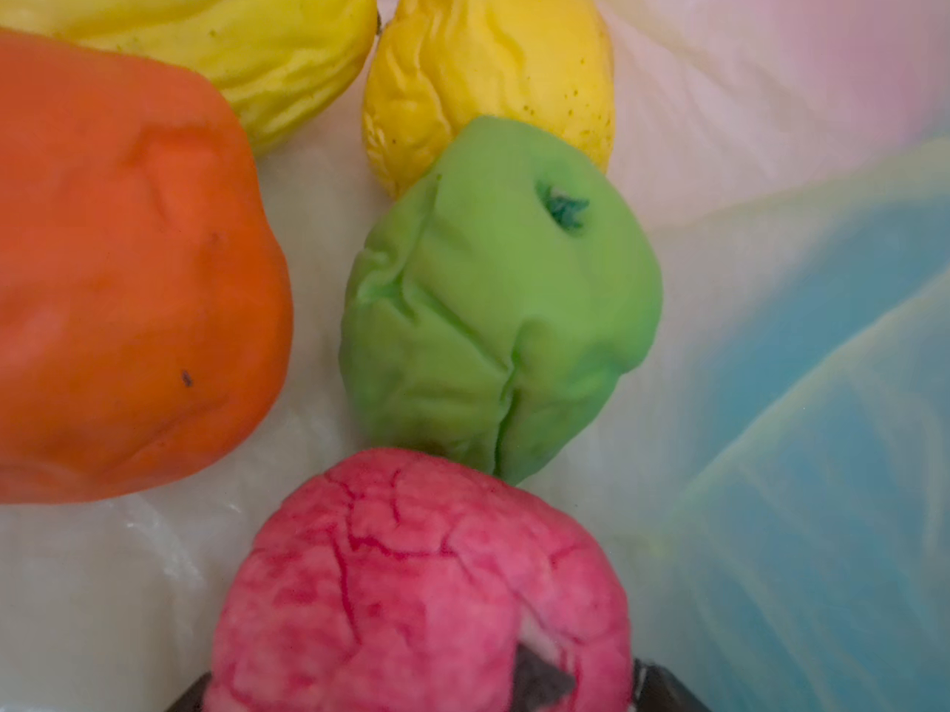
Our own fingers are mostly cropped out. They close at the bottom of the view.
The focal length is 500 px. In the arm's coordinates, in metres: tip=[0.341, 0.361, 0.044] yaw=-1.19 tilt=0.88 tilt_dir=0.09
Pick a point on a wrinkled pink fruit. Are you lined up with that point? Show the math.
Wrinkled pink fruit: at (412, 576)
Going straight down, the gripper lands at: (425, 699)
Offset right in the picture ≈ -0.011 m
Offset up in the picture ≈ 0.018 m
Picture right, in the arm's axes = (cos(yaw), sin(yaw)) = (cos(-1.19), sin(-1.19)) = (0.372, -0.928)
Picture up, in the arm's axes = (-sin(yaw), cos(yaw)) = (0.928, 0.372)
Move = offset right × picture right + offset up × picture up = -0.011 × (0.372, -0.928) + 0.018 × (0.928, 0.372) = (0.013, 0.017) m
Target = tip + move = (0.341, 0.361) + (0.013, 0.017) = (0.354, 0.378) m
Length of the move = √(0.013² + 0.017²) = 0.021 m
Lined up (within 0.02 m)? 0.021 ≥ 0.02, so no
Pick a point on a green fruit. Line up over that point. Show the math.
Green fruit: at (500, 320)
Going straight down, the gripper lands at: (425, 699)
Offset right in the picture ≈ 0.004 m
Offset up in the picture ≈ 0.060 m
Picture right, in the arm's axes = (cos(yaw), sin(yaw)) = (cos(-1.19), sin(-1.19)) = (0.372, -0.928)
Picture up, in the arm's axes = (-sin(yaw), cos(yaw)) = (0.928, 0.372)
Move = offset right × picture right + offset up × picture up = 0.004 × (0.372, -0.928) + 0.060 × (0.928, 0.372) = (0.057, 0.019) m
Target = tip + move = (0.341, 0.361) + (0.057, 0.019) = (0.398, 0.380) m
Length of the move = √(0.057² + 0.019²) = 0.060 m
Lined up already (within 0.02 m)? 0.060 ≥ 0.02, so no
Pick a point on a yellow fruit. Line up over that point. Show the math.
Yellow fruit: at (500, 53)
Going straight down, the gripper lands at: (425, 699)
Offset right in the picture ≈ 0.006 m
Offset up in the picture ≈ 0.123 m
Picture right, in the arm's axes = (cos(yaw), sin(yaw)) = (cos(-1.19), sin(-1.19)) = (0.372, -0.928)
Picture up, in the arm's axes = (-sin(yaw), cos(yaw)) = (0.928, 0.372)
Move = offset right × picture right + offset up × picture up = 0.006 × (0.372, -0.928) + 0.123 × (0.928, 0.372) = (0.116, 0.040) m
Target = tip + move = (0.341, 0.361) + (0.116, 0.040) = (0.457, 0.401) m
Length of the move = √(0.116² + 0.040²) = 0.123 m
Lined up already (within 0.02 m)? 0.123 ≥ 0.02, so no
